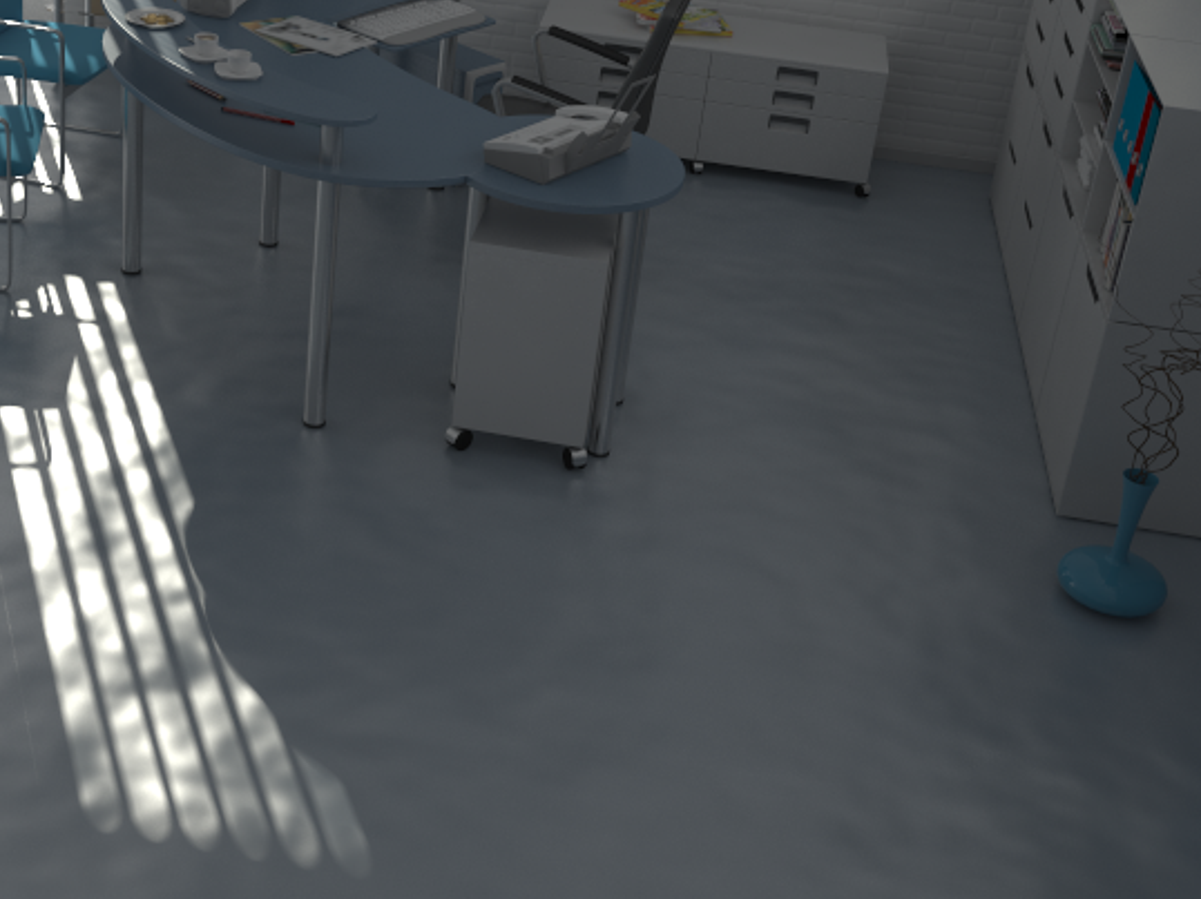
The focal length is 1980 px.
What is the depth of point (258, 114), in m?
5.188
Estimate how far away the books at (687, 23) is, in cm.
713.5
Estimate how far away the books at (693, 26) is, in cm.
714.8
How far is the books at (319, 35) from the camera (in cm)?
581.8
